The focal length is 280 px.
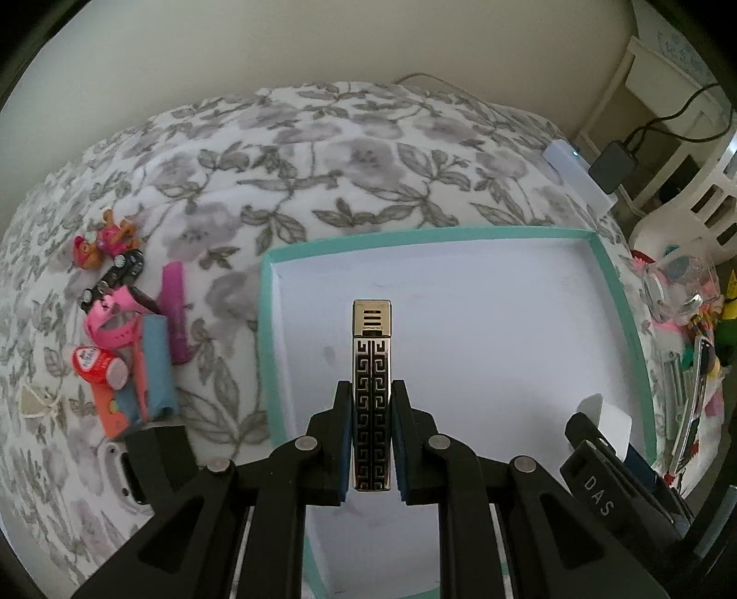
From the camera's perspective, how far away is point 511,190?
239 millimetres

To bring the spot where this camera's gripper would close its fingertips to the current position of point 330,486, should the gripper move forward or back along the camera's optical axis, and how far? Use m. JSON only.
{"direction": "back", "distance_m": 0.065}

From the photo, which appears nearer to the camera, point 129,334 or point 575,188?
point 129,334

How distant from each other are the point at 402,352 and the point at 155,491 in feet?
0.569

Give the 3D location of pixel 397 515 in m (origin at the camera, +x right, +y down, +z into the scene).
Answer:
(0.018, 0.119, 0.139)

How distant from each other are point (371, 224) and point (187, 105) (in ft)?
1.282

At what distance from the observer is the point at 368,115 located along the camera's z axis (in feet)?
0.874

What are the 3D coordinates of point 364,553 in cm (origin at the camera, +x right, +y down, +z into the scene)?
(-0.2, 14.4, 12.8)

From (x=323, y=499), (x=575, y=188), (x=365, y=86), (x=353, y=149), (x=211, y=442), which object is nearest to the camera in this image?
(x=323, y=499)

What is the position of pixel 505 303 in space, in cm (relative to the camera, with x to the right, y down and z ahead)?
(10.1, -0.9, 19.1)

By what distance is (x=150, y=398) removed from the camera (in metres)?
0.125

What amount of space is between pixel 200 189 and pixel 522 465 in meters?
0.303

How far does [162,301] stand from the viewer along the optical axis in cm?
17.0

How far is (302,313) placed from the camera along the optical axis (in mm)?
178

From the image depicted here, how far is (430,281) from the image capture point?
192mm

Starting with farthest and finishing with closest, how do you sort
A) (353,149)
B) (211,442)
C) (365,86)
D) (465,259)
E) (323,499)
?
(365,86) > (353,149) > (465,259) > (211,442) > (323,499)

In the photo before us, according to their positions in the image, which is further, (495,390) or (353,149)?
(353,149)

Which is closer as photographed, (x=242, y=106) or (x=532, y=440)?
(x=532, y=440)

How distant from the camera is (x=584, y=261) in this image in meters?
0.214

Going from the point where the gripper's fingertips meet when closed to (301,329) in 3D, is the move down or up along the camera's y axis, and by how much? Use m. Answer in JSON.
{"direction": "up", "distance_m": 0.027}

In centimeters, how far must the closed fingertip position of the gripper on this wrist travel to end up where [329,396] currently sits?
4.1

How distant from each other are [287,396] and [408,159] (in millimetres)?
228

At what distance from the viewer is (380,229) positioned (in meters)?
0.209

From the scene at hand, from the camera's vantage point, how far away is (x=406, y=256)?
19.3 centimetres

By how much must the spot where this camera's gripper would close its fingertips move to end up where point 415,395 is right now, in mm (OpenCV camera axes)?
(30, 13, 35)

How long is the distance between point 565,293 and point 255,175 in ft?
0.968

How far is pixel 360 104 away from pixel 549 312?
309mm
